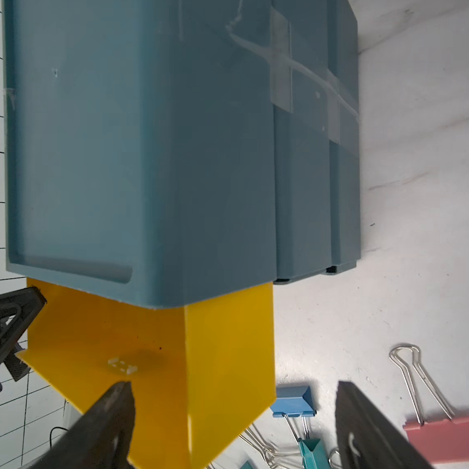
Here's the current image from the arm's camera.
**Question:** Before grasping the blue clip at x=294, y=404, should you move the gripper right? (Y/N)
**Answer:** Y

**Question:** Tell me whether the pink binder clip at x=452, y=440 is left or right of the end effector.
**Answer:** The pink binder clip at x=452, y=440 lies to the gripper's right.

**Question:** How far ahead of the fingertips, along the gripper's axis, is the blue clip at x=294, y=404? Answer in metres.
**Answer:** Ignoring sideways offset, the blue clip at x=294, y=404 is ahead of the fingertips along the gripper's axis by 0.122 metres.

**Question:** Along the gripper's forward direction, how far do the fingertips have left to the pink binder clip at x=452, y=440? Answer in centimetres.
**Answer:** For the fingertips to be even with the pink binder clip at x=452, y=440, the arm must advance 6.2 centimetres.

